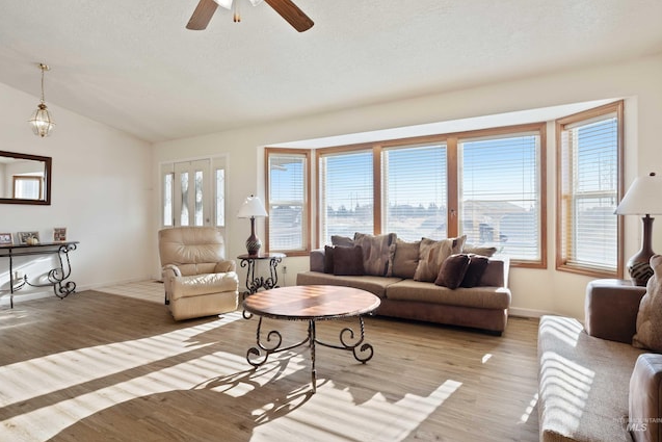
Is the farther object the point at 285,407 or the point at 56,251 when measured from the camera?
the point at 56,251

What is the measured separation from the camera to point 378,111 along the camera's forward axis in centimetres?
451

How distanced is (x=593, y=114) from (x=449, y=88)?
144 centimetres

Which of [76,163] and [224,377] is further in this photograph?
[76,163]

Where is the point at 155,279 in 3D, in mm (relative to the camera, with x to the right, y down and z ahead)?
(-3330, 1102, 6702)

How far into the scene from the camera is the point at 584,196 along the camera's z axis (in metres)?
3.77

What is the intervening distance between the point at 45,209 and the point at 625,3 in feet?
23.5

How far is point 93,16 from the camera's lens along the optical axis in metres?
3.28

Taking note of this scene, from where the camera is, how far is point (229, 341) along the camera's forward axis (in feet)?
10.9

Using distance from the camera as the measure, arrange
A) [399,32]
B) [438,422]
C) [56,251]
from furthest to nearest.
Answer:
1. [56,251]
2. [399,32]
3. [438,422]

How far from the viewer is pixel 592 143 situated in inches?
145

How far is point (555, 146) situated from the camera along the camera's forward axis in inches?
157

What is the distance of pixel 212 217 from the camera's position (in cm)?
600

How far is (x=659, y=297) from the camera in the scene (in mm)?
1890

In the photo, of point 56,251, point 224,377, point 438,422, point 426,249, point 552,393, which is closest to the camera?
point 552,393

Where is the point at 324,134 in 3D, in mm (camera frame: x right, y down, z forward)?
(-87, -1193, 4890)

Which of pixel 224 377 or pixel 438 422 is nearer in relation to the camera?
pixel 438 422

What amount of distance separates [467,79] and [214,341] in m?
3.67

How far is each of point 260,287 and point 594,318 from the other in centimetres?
412

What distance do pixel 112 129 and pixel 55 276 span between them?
2.59 m

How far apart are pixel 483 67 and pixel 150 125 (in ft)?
16.7

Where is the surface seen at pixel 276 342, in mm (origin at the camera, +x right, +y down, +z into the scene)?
(-503, 1130, 3290)

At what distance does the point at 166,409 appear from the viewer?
2.16m
